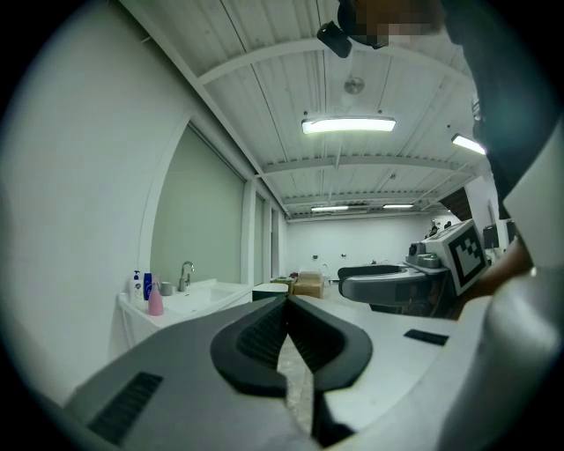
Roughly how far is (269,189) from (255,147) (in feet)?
4.610

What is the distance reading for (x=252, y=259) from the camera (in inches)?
92.09

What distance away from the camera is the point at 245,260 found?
221.9 centimetres

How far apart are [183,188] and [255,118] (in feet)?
4.406

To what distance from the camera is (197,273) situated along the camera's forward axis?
127.8 centimetres

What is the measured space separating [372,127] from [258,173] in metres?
2.067

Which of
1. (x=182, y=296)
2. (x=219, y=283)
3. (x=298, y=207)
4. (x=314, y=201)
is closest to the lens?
(x=182, y=296)

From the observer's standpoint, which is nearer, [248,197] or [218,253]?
[218,253]

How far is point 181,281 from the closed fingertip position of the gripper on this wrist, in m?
1.196

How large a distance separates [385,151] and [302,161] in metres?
1.671

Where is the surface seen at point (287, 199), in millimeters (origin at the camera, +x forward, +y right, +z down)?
(4252, 146, -886)

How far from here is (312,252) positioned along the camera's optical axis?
4794 millimetres

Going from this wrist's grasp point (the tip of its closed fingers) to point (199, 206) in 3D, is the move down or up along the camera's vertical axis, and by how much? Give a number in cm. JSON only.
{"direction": "up", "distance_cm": 29.2}

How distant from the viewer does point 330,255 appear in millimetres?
4645

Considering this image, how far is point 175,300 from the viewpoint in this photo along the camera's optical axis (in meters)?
0.691

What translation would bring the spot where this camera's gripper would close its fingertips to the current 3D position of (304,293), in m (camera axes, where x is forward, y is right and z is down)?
(2.525, 0.443, 1.375)

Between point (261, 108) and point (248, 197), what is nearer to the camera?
point (261, 108)

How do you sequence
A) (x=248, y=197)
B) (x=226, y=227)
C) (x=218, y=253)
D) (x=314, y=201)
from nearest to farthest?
(x=218, y=253), (x=226, y=227), (x=248, y=197), (x=314, y=201)

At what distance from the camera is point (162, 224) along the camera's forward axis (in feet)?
3.063

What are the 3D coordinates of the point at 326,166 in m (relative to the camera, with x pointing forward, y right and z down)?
(2.360, 0.831, -1.170)

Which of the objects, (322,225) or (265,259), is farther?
(322,225)

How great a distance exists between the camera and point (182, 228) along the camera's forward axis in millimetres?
1157

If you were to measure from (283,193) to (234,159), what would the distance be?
83.26 inches

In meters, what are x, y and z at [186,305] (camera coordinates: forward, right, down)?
(0.717, -0.666, 0.541)

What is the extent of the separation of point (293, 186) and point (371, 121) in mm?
2502

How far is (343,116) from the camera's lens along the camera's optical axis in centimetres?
118.7

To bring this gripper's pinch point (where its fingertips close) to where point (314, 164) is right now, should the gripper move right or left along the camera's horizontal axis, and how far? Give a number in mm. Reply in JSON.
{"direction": "right", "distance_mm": 594}
